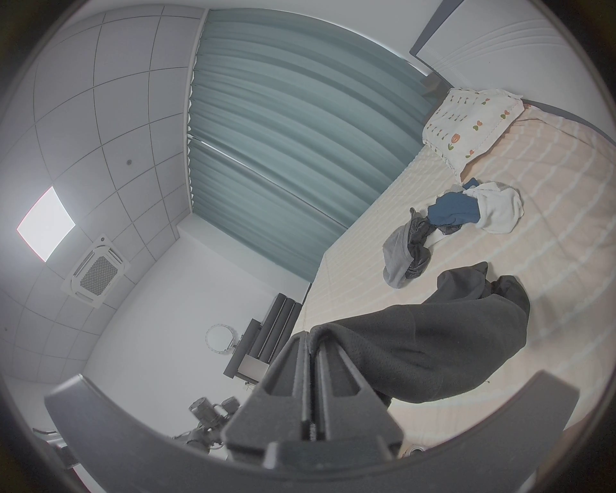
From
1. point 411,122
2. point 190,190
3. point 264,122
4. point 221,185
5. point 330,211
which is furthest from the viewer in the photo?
point 190,190

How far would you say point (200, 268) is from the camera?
9.374 feet

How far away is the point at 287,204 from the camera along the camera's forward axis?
6.831ft

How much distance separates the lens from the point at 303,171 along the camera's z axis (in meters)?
1.691

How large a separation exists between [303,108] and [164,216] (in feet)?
8.901

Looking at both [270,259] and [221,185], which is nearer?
[221,185]

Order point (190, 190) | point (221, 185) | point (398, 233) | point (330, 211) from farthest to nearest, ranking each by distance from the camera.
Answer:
1. point (190, 190)
2. point (221, 185)
3. point (330, 211)
4. point (398, 233)

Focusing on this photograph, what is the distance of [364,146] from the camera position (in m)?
1.314

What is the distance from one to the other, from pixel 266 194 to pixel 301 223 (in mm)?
607

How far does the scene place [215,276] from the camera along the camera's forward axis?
9.564ft

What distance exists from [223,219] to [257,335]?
2093mm

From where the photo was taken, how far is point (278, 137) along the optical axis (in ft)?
4.914

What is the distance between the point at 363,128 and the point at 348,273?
4.020ft

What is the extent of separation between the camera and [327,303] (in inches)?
42.89

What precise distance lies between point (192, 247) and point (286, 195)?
93.91 inches

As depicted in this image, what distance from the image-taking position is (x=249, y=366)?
2.193m

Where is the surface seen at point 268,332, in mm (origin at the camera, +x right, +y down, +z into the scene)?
(-636, 1406, 2498)

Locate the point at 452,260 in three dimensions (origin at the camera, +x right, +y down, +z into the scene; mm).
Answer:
(437, 41, 401)

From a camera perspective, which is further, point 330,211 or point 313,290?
point 330,211

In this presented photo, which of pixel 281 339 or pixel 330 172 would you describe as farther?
pixel 281 339

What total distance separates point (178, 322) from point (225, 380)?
1.275m

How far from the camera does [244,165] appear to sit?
186.2 cm

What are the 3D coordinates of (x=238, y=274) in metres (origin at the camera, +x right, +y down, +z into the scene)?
(-1.319, 0.520, 3.012)
